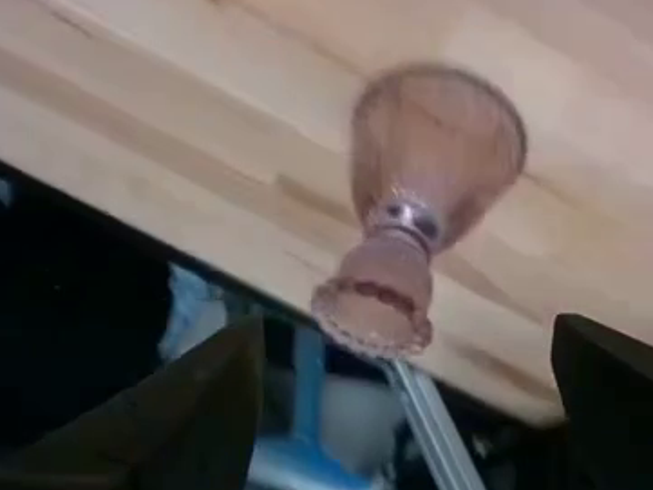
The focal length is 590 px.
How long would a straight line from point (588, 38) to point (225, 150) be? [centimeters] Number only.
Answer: 17.0
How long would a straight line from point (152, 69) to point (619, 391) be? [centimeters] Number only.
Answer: 23.8
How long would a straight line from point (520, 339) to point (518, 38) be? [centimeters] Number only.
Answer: 17.5
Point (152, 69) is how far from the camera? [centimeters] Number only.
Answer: 26.3
